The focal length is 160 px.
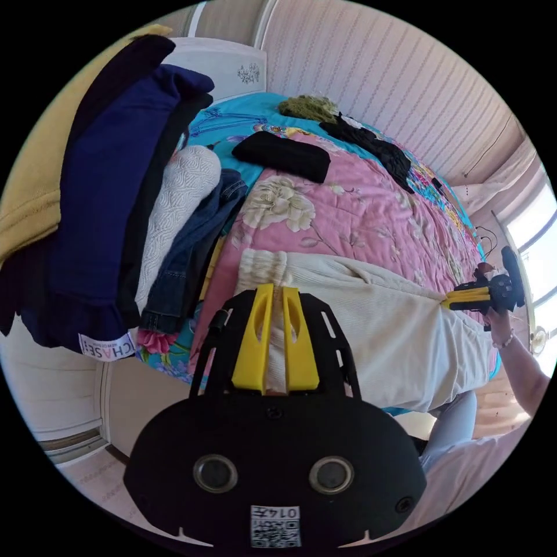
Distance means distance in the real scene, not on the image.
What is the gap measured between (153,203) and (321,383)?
19.2cm

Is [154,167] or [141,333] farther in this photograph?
[141,333]

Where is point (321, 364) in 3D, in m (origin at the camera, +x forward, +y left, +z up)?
(0.067, -0.018, -0.036)

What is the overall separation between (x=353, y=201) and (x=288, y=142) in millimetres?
273

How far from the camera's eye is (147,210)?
111 mm

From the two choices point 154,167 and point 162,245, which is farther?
point 162,245

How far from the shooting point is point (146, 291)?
0.137m

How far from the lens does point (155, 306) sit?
0.572 feet

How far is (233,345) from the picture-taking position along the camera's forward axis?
0.074m

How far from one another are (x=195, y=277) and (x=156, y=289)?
6.5 cm

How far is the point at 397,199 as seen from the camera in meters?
0.458

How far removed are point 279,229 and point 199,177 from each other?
164mm

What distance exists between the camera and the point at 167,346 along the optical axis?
0.218m

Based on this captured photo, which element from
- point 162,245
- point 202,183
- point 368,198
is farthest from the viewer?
point 368,198

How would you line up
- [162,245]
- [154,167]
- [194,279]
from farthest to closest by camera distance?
[194,279]
[162,245]
[154,167]

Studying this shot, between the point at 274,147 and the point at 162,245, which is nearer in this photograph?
the point at 162,245

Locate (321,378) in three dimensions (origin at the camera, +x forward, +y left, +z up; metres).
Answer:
(0.062, -0.017, -0.040)

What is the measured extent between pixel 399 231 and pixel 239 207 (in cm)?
43.8

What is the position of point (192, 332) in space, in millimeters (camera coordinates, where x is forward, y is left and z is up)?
(222, 136, -74)

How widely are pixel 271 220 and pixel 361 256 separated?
0.193 m

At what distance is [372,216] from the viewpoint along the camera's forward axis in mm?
376

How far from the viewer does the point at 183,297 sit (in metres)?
0.210

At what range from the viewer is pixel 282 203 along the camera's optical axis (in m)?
0.325
